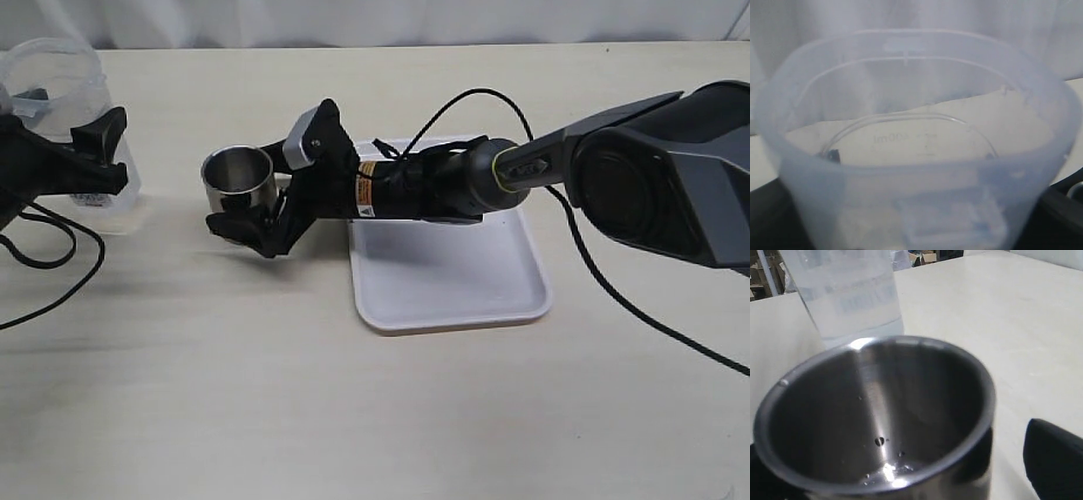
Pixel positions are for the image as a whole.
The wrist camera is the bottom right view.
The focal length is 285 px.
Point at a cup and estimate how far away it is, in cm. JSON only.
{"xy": [877, 425], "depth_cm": 13.3}
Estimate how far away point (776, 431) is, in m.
0.088
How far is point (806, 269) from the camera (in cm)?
18.3
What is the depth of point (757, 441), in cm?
7.8
